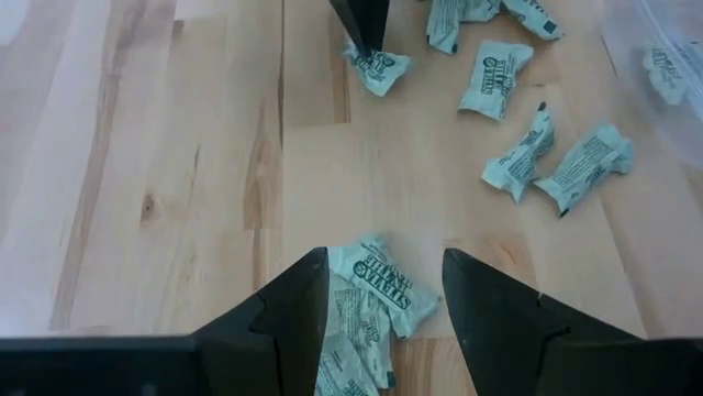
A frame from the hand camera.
Input: Suppose a toss meant for the rectangular packet at column 503, row 58 hit the white packet at column 363, row 263 instead. Did it go wide to the right or left of the target, as seen by the camera?
Output: left
Input: Which is nearer the right edge of the frame, the white packet at column 363, row 263 or the rectangular packet at column 503, row 58?
Output: the rectangular packet
